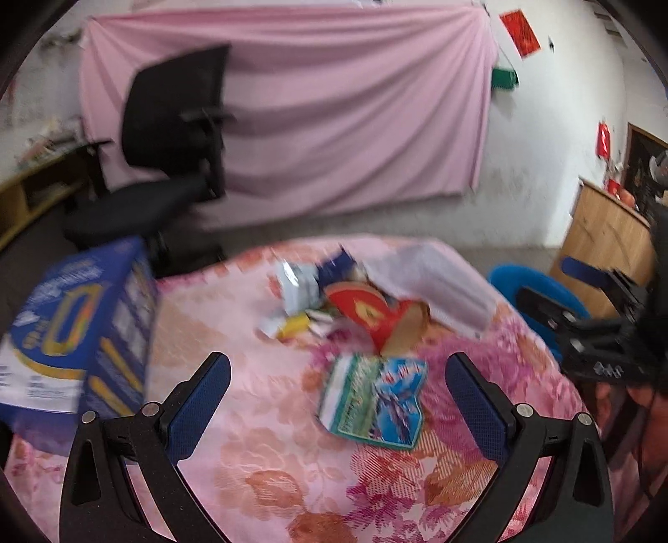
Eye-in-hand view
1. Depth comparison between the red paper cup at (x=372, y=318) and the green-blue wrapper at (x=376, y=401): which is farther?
the red paper cup
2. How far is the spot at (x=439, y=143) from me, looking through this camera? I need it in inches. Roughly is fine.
37 inches
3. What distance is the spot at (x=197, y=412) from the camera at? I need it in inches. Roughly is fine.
3 inches
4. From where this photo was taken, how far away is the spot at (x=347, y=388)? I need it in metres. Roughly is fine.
0.14 metres
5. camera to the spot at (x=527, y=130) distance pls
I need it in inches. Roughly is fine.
40 inches
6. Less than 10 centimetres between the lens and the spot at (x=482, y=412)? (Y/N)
Y
